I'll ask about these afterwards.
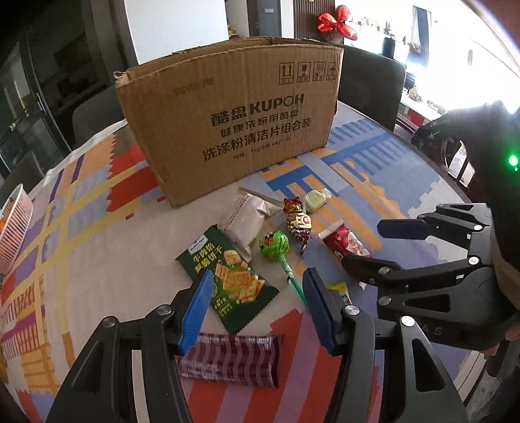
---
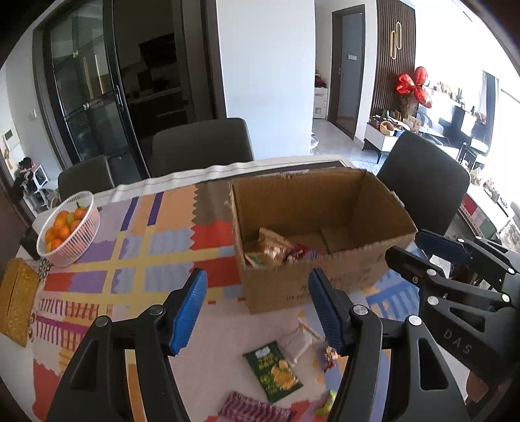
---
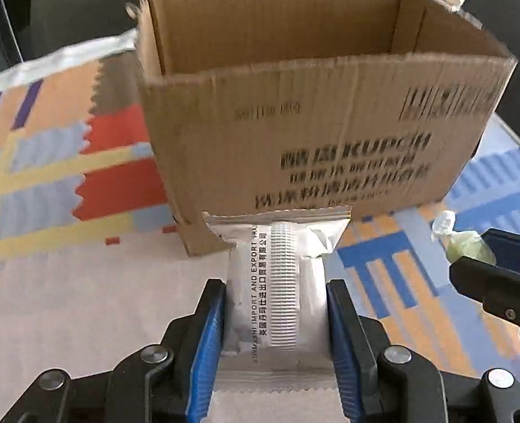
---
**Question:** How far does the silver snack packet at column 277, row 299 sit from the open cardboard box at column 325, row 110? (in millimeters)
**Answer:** 111 millimetres

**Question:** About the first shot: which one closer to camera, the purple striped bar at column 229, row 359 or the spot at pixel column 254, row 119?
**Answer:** The purple striped bar at column 229, row 359

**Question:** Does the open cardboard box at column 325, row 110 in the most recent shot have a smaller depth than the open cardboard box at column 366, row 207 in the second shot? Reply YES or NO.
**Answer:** YES

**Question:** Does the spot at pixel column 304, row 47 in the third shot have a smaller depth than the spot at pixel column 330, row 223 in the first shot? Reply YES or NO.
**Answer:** NO

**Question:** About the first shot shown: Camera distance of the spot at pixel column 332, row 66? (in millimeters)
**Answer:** 159 millimetres

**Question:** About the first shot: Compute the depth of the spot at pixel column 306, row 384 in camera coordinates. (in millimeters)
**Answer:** 116 millimetres

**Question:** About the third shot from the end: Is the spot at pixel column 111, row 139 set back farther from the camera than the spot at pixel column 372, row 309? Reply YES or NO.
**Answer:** YES

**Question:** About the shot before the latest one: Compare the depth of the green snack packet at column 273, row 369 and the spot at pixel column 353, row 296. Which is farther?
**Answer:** The spot at pixel column 353, row 296

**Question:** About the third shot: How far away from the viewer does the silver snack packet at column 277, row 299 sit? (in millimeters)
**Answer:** 99 millimetres

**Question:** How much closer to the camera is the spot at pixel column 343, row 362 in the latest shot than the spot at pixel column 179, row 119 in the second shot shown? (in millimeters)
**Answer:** 2714 millimetres

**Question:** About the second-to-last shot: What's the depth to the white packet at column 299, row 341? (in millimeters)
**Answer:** 234 millimetres

